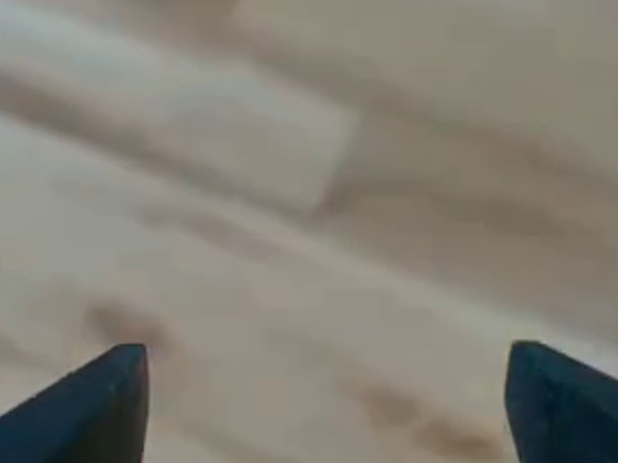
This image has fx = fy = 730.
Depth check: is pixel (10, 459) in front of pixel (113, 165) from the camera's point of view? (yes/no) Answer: yes
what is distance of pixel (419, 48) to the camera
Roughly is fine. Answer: Roughly 0.23m from the viewpoint.
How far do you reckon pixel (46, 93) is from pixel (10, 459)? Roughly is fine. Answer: It's about 0.22m.
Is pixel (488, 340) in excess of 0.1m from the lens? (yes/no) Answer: yes
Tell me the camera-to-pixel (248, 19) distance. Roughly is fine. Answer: 0.24m, roughly.
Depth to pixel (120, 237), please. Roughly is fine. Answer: That's 0.27m.
